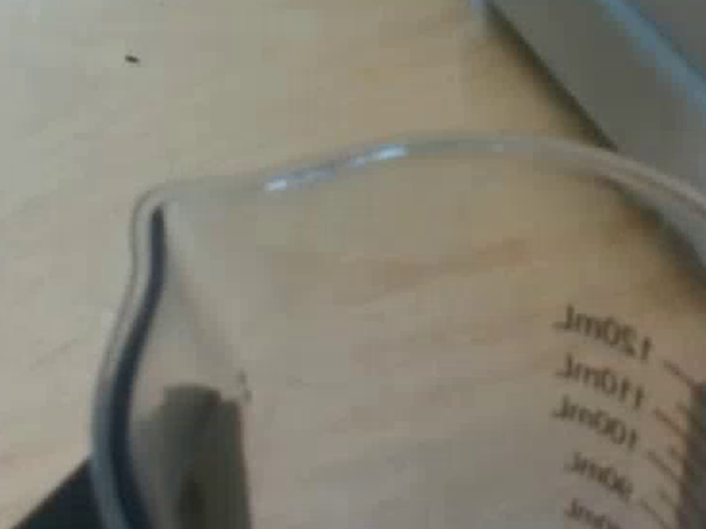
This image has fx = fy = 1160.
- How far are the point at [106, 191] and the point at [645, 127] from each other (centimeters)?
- approx 12.8 centimeters
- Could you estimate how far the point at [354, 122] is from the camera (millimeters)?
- It's roughly 292 millimeters from the lens.
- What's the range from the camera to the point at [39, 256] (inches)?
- Close to 10.5 inches.
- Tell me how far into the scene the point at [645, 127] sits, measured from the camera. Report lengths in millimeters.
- 231 millimeters from the camera.
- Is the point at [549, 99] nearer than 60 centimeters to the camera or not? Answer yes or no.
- Yes
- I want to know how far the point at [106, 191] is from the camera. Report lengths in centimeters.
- Close to 28.1 centimeters.
